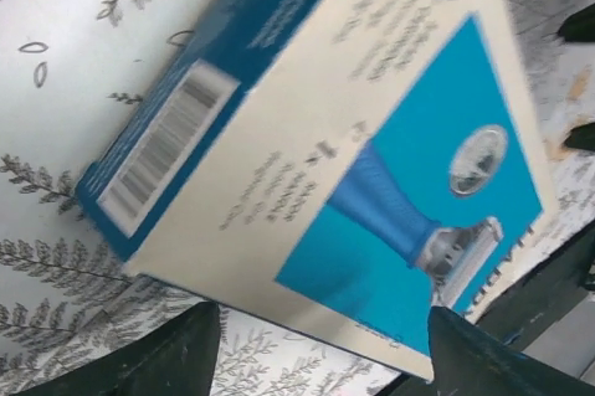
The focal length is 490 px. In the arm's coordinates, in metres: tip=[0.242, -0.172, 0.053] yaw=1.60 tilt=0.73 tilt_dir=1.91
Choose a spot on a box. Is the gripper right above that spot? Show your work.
Box: at (329, 171)
Where the gripper would land: (317, 310)
Gap right in the picture ≈ 0.006 m
Gap up in the picture ≈ 0.046 m
Picture right, in the arm's axes = (cos(yaw), sin(yaw)) = (cos(1.60), sin(1.60)) = (-0.029, 1.000)
Picture up, in the arm's axes = (-sin(yaw), cos(yaw)) = (-1.000, -0.029)
Move = gap right × picture right + gap up × picture up = 0.006 × (-0.029, 1.000) + 0.046 × (-1.000, -0.029) = (-0.046, 0.005) m
Goal = tip + move = (0.242, -0.172) + (-0.046, 0.005) = (0.196, -0.167) m
Length of the move = √((-0.046)² + 0.005²) = 0.046 m
Lined up (within 0.02 m)? 0.046 ≥ 0.02, so no
